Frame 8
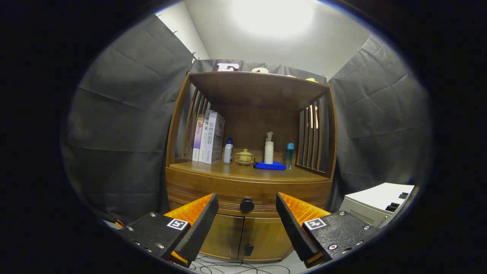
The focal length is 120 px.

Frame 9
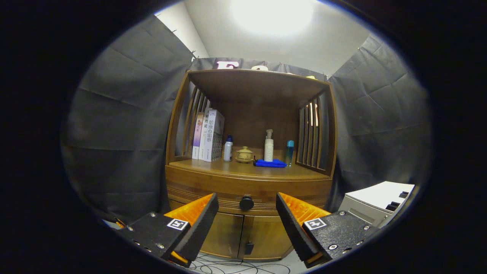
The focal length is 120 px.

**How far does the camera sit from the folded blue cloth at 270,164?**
about 0.537 meters

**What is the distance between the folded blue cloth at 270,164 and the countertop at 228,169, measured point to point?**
about 0.210 meters

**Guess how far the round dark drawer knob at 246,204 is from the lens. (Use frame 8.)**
about 0.283 meters

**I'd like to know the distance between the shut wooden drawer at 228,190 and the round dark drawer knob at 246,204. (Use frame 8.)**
about 0.074 meters

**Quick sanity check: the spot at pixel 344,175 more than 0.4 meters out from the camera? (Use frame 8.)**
yes

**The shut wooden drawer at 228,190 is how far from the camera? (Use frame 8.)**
about 0.326 meters

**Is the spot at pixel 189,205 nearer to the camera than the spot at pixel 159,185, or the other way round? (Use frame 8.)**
the spot at pixel 189,205

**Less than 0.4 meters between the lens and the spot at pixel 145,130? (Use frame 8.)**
no

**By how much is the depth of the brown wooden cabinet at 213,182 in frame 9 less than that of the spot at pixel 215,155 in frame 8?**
0.231 meters

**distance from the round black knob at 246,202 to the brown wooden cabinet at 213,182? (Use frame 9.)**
about 0.114 meters

